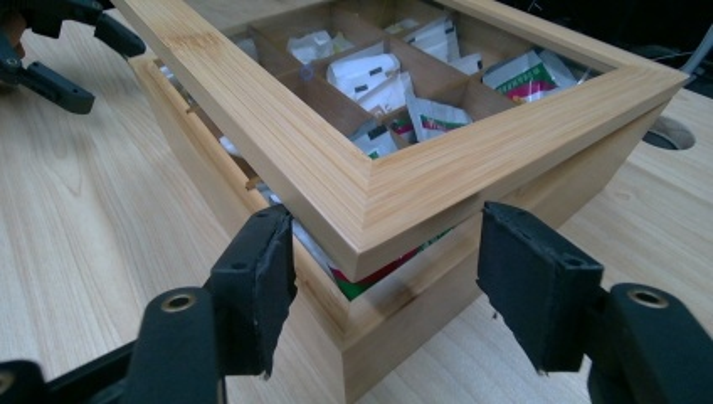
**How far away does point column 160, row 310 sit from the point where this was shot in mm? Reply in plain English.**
62mm.

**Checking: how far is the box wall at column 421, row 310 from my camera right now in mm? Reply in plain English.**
137mm, roughly.

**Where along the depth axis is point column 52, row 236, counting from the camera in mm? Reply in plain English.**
229mm, roughly.

